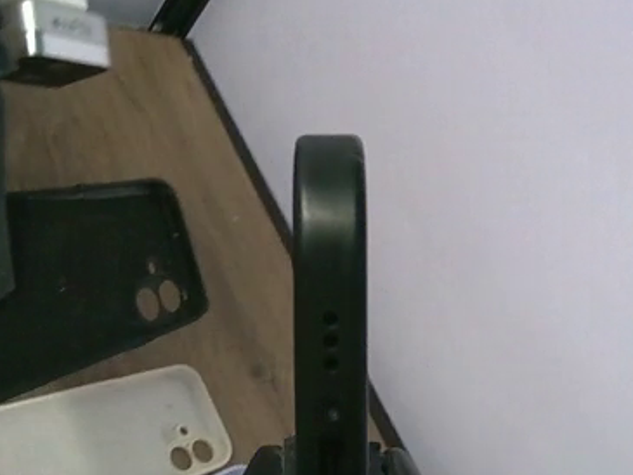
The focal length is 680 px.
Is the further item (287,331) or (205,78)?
(205,78)

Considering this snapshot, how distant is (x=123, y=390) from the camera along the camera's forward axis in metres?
0.437

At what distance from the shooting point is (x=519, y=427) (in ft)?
1.694

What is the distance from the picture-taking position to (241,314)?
0.547 metres

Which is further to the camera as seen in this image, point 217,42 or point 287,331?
point 217,42

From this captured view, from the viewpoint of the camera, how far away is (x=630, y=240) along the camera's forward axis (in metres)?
0.452

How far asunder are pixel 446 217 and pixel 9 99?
1.172 feet

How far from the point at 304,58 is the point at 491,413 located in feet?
1.209

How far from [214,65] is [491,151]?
0.357 metres

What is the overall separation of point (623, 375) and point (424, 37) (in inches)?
12.03

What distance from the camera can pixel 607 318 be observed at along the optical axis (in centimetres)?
46.4

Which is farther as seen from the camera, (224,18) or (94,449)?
(224,18)

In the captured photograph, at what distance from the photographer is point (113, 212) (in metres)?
0.327

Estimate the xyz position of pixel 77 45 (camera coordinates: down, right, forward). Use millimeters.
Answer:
(-78, -98, 280)

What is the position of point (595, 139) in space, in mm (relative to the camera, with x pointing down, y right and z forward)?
(-68, 194, 464)

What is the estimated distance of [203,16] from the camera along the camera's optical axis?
75.9 cm

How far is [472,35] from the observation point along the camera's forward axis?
52.8cm
